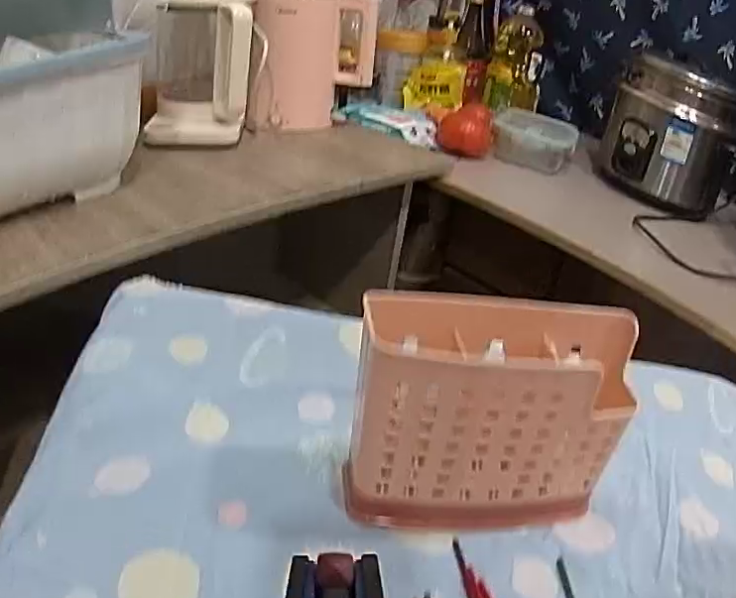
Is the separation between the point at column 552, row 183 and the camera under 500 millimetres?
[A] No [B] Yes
[A]
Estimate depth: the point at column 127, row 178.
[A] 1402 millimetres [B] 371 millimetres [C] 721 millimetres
[C]
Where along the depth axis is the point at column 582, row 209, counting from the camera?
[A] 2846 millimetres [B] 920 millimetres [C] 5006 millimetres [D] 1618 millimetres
[B]
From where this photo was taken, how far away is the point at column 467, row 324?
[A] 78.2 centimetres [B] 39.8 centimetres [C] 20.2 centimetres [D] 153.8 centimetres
[B]
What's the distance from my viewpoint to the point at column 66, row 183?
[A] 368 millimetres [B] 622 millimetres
[B]
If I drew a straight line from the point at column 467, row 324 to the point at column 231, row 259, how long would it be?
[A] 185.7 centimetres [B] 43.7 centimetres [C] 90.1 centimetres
[C]
